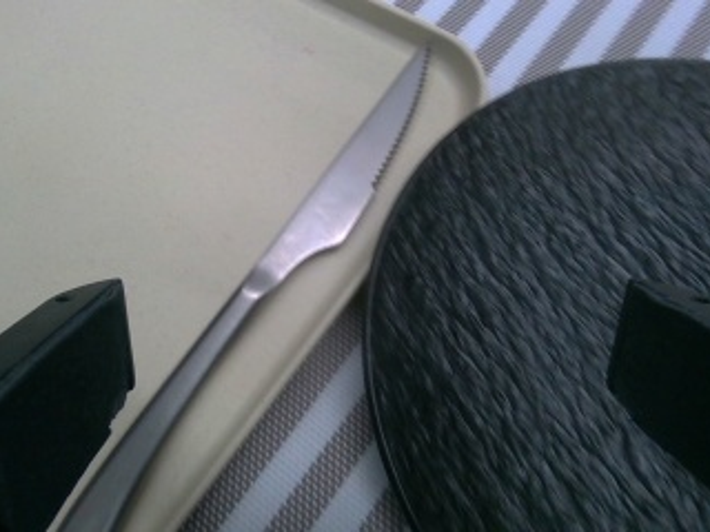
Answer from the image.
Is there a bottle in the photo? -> No, there is no bottle.
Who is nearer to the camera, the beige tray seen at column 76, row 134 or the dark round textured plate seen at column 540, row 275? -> The nearer one is the dark round textured plate.
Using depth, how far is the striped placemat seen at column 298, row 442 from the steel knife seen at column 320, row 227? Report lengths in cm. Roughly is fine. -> Estimated: 8 cm.
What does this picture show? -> A metal knife with a serrated edge lies on a beige tray beside a dark, round, textured plate, over a grey and white striped surface, with black gripper fingers at the left and right edges.
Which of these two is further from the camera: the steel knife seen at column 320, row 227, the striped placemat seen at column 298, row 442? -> The steel knife is the more distant one.
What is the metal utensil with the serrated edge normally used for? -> Cutting food
